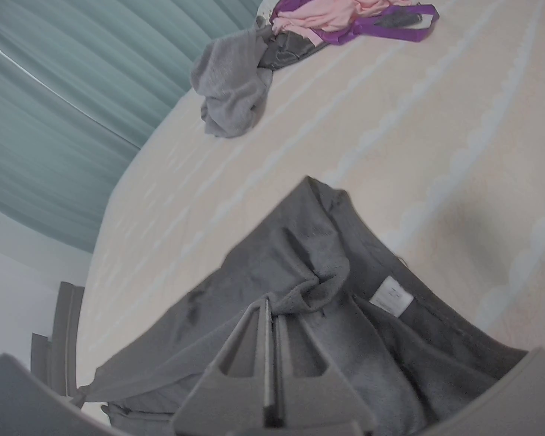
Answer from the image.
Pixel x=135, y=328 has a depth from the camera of 0.265m.
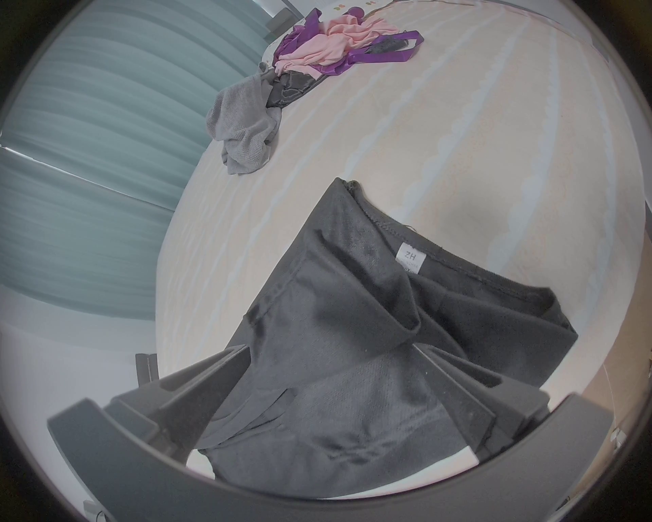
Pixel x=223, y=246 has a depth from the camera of 0.292m.
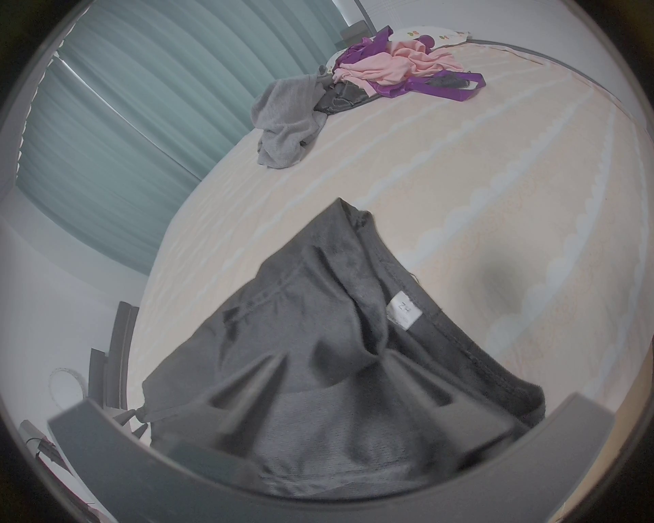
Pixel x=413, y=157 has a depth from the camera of 0.157m.
